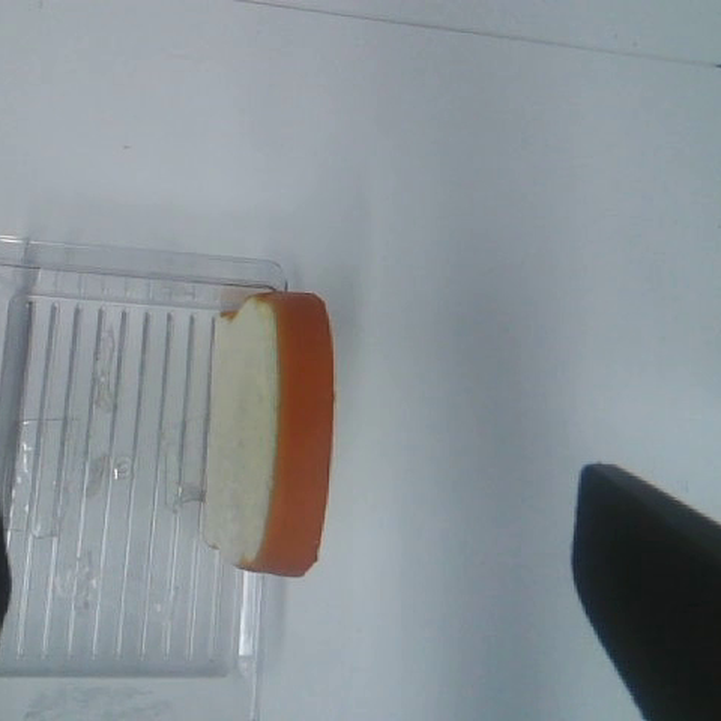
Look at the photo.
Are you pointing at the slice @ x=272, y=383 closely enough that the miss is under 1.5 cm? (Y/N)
N
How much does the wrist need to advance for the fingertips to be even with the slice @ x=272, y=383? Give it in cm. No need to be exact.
roughly 12 cm
